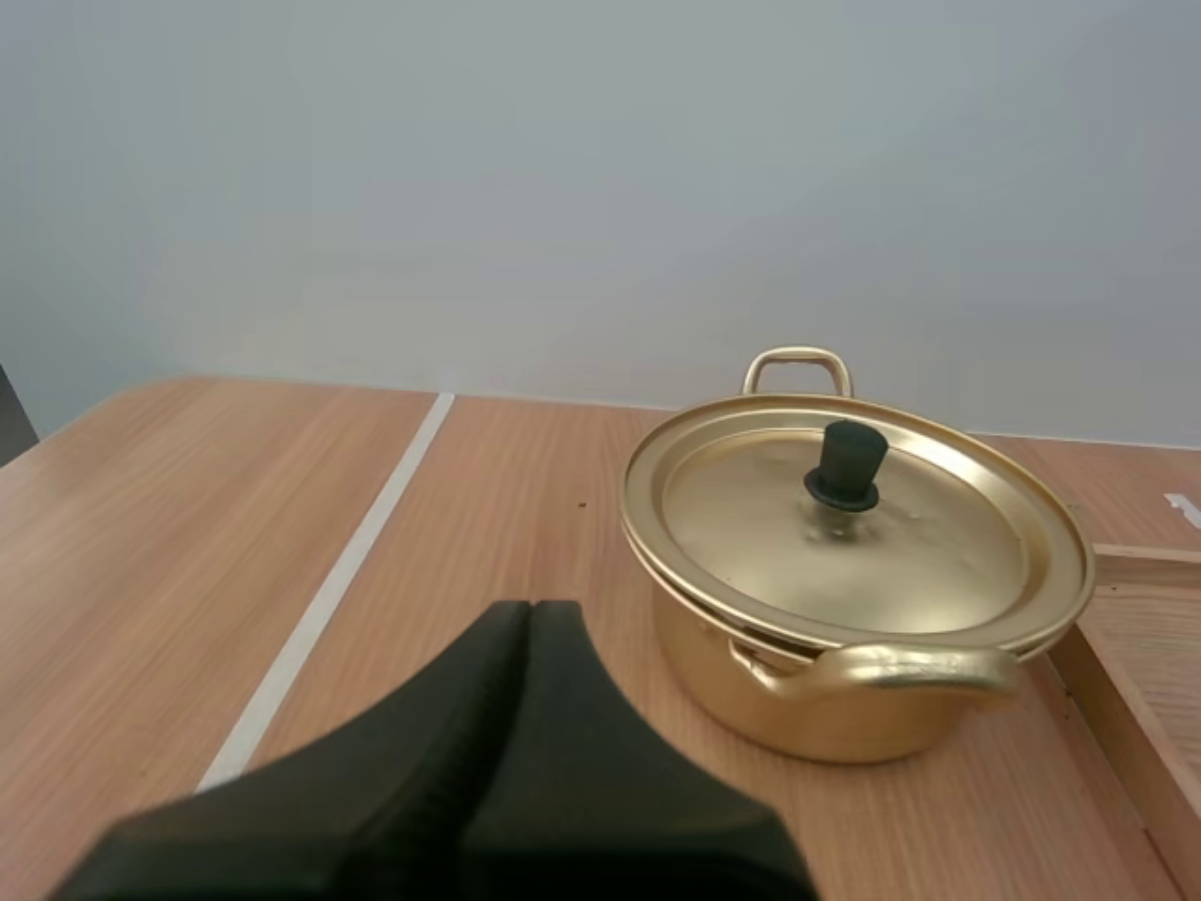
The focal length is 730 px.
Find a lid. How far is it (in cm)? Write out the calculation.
Pixel: (832, 520)
Endpoints: (667, 422), (1040, 642)
Size in the image = √((1040 - 667)² + (642 - 422)²) = 433 px
True size ≈ 16.7 cm
Depth = focal length · true size / size in the image = 730 · 16.7 / 433 = 28.2 cm
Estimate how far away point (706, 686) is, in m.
0.264
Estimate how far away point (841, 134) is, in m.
0.390
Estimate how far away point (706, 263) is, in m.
0.438
